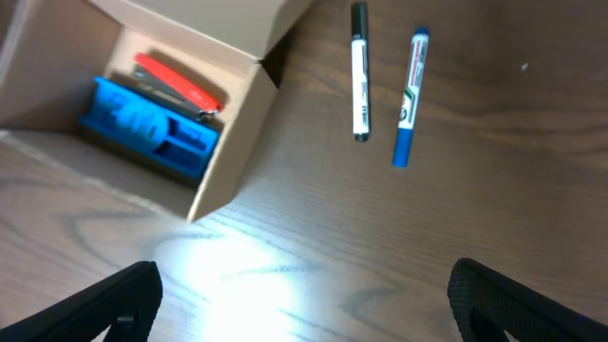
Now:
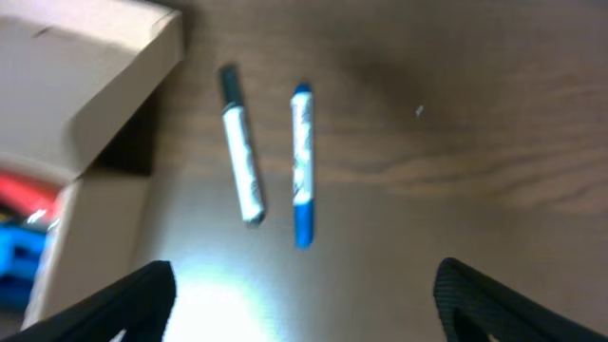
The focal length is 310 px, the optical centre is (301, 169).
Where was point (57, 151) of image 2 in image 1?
[250, 38]
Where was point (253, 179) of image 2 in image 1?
[364, 103]
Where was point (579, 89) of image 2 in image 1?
out of view
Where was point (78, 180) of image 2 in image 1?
[262, 62]
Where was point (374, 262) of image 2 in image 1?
[454, 193]
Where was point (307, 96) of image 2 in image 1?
[424, 38]
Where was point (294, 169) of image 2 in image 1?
[405, 98]
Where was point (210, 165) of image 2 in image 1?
[329, 86]
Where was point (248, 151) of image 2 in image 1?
[365, 79]
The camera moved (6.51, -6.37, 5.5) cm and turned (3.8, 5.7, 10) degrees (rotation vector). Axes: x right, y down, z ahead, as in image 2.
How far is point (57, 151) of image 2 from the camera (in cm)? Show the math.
Match in image 1: (250, 38)
Lens distortion: small
With the camera's turn undone = (250, 38) rotated by (-3.8, -5.7, -10) degrees = (199, 72)
Disparity in x = 199 − 57 = 142 px
Pixels from centre = 199 − 301 = -102 px
Depth = (focal length × move right − pixels from centre × move ahead) ÷ disparity = (310 × 6.51 − (-102) × 5.5) ÷ 142 = (2018.1 − (-561)) ÷ 142 = 2579.1 ÷ 142 = 18.2 cm
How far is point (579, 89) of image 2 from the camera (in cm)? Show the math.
Match in image 1: out of view, so can't triangulate
Depth by eye ≈ 28.9 cm
